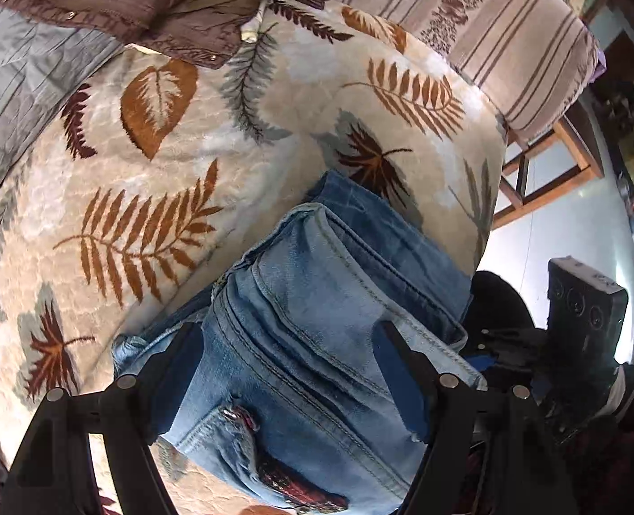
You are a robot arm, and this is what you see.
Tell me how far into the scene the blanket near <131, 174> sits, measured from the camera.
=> Approximately 219mm
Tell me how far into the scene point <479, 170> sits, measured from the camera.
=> Approximately 306mm
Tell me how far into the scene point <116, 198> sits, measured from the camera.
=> Approximately 212mm
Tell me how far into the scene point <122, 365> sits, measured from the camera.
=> Approximately 154mm
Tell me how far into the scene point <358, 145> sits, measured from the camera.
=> Approximately 269mm
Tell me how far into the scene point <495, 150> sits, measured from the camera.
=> Approximately 328mm
